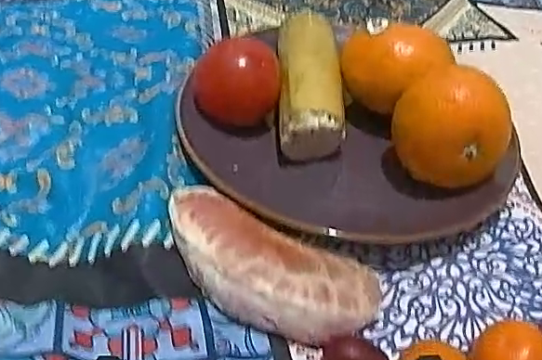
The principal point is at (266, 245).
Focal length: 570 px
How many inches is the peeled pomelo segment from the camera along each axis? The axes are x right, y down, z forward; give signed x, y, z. (-0.1, 0.9, 9.2)
